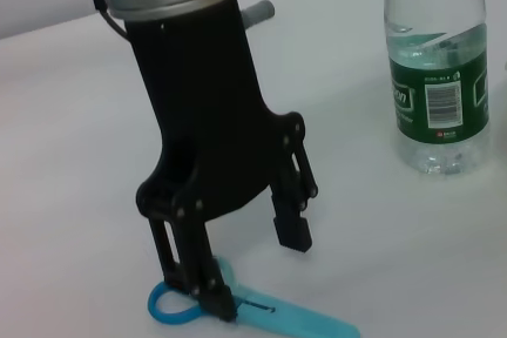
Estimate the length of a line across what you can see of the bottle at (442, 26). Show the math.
Real size ≈ 5.6 cm
Endpoints: (386, 29), (484, 24)
Apparent size = sqrt((484 - 386)^2 + (29 - 24)^2) = 98 px
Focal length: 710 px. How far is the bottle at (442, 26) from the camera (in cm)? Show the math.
Depth = focal length * real size / apparent size = 710 * 5.6 / 98 = 40.6 cm
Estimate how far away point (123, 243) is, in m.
0.45
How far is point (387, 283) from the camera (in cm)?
39.0
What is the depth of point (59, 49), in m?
0.72
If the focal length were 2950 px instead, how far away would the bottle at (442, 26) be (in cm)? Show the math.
Depth = focal length * real size / apparent size = 2950 * 5.6 / 98 = 168.6 cm
